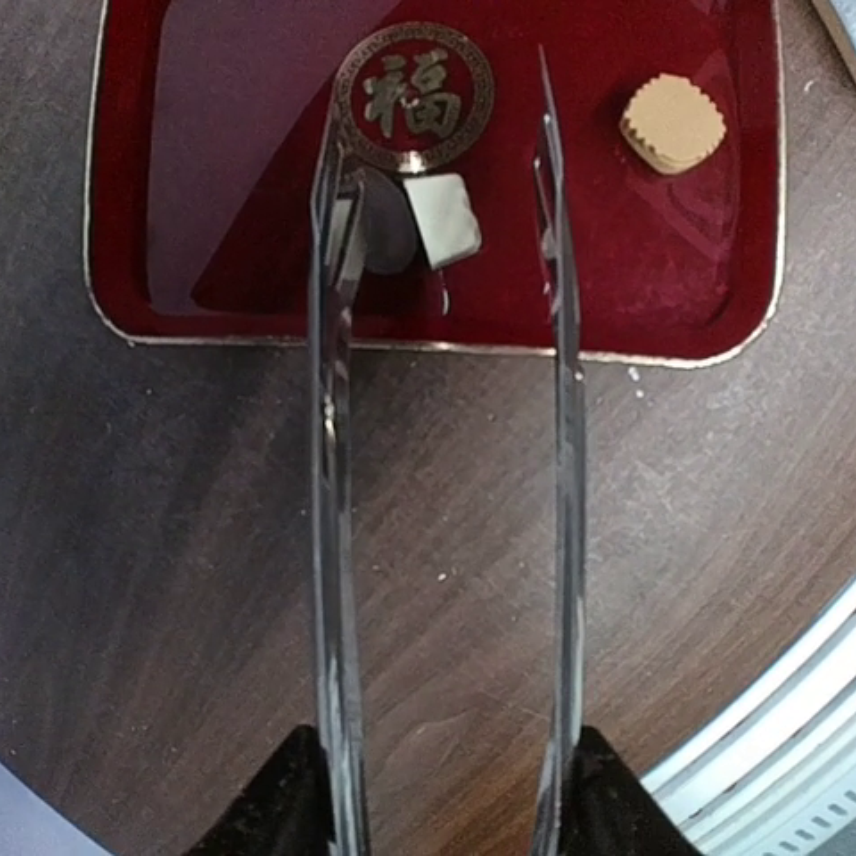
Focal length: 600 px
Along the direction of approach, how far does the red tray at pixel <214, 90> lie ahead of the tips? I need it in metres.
0.159 metres.

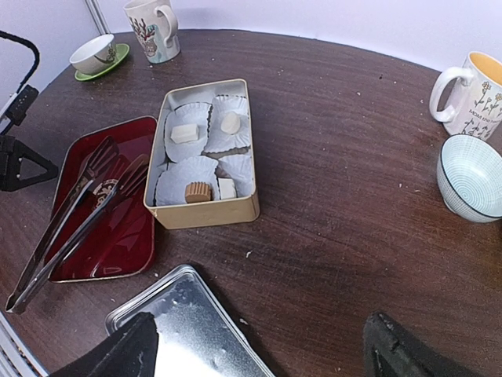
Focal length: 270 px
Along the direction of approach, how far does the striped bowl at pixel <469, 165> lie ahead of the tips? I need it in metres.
0.190 metres.

